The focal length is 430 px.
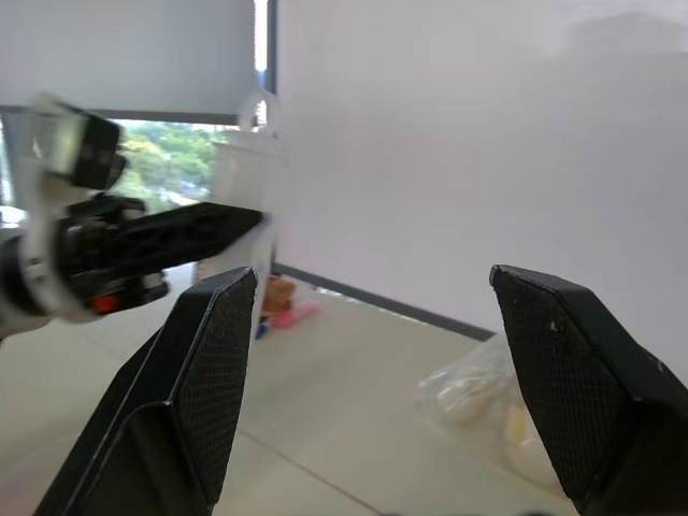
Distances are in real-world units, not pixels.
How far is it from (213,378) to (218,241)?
14.7cm

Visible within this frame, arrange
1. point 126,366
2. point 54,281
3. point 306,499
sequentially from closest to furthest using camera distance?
point 126,366 < point 54,281 < point 306,499

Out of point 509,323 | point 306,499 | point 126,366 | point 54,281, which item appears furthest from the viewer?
point 306,499

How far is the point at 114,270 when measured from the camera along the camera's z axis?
0.677 feet

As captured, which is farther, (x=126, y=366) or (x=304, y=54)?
(x=304, y=54)

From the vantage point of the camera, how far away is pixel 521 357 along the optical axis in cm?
8.7

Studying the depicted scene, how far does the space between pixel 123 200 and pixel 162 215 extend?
4.5cm

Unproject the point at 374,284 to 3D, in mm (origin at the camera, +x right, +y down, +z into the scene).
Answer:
(76, 50, 854)

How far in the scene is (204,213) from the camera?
0.209 metres

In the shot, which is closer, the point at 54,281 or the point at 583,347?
the point at 583,347

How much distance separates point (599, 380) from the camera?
6.3cm

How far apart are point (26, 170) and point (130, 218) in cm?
5.0

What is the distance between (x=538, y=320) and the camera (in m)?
0.080

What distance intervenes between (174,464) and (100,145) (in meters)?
0.210

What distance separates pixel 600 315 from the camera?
0.070 meters

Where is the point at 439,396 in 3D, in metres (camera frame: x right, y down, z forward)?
(0.113, 0.151, 0.468)

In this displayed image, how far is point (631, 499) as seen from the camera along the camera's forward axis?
61 millimetres

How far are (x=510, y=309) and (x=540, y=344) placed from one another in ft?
0.050

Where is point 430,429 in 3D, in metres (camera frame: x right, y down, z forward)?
(0.103, 0.187, 0.465)

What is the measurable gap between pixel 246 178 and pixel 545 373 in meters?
0.180

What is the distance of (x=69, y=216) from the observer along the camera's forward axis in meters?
0.212

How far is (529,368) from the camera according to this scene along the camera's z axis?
83 mm

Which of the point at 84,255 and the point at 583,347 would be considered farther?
the point at 84,255
